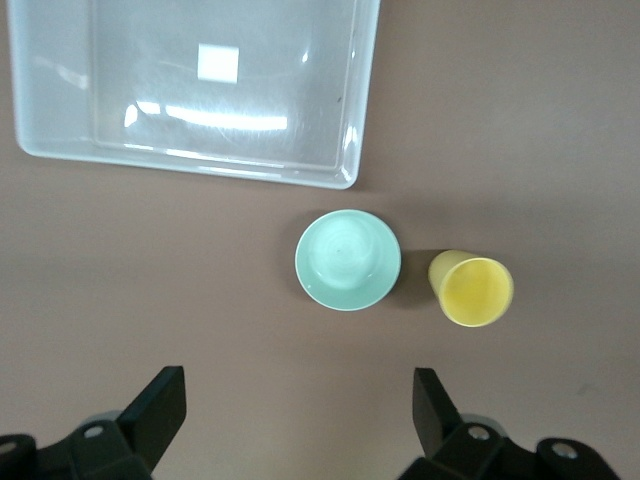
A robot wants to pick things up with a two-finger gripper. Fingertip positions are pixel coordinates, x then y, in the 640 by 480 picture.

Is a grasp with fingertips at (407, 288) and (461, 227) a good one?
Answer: No

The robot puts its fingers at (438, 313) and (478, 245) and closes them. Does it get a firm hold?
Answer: Yes

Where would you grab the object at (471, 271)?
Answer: [[429, 300], [481, 246]]

